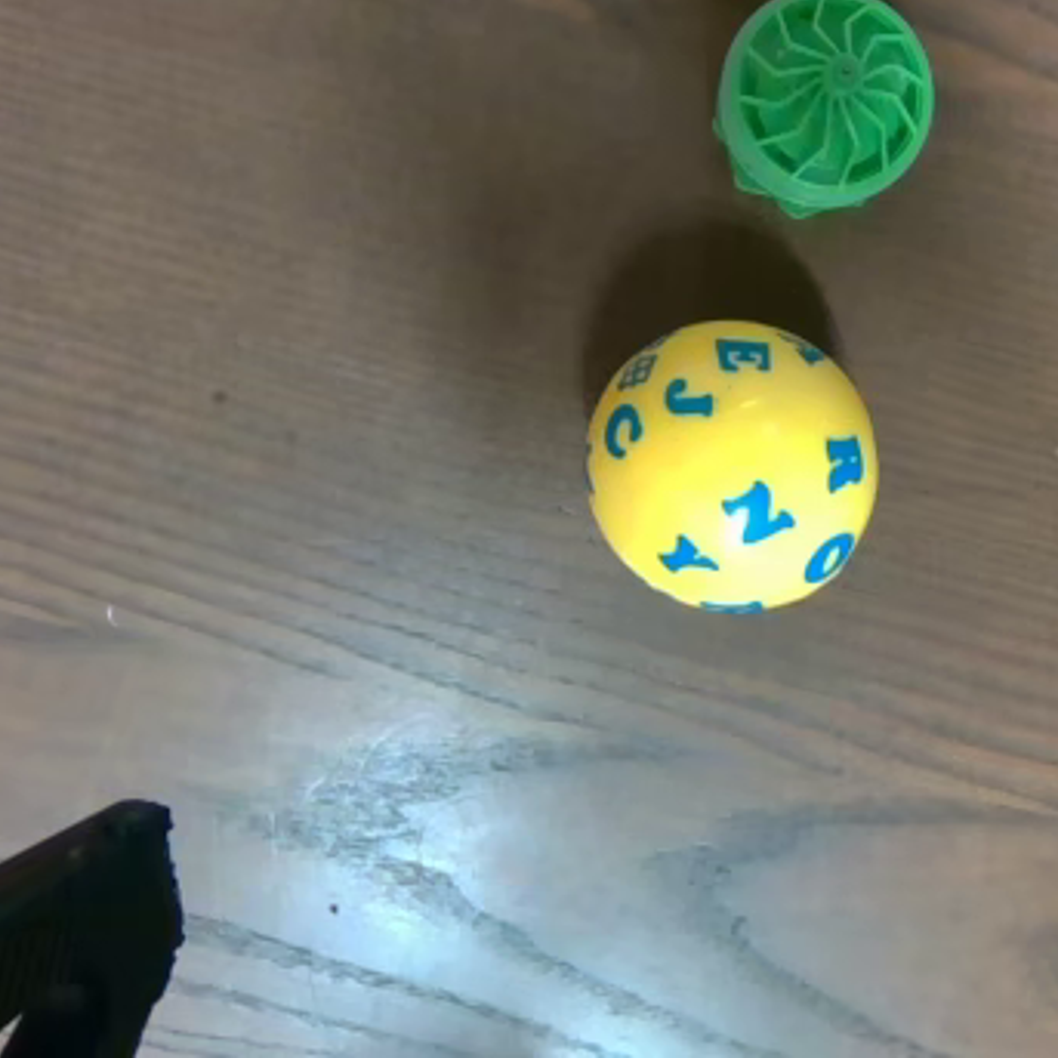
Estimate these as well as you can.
Q: Would the robot find the ball at x=732, y=458 too wide for its fingers, which open to 0.026 metres? Answer yes or no.
A: yes
Q: Work out the camera-relative left/right, up/down and forward/back move that takes the ball at x=732, y=458 to the spot where the small round green plastic toy at x=828, y=75 is.
A: right: 0.03 metres, up: 0.09 metres, forward: 0.04 metres
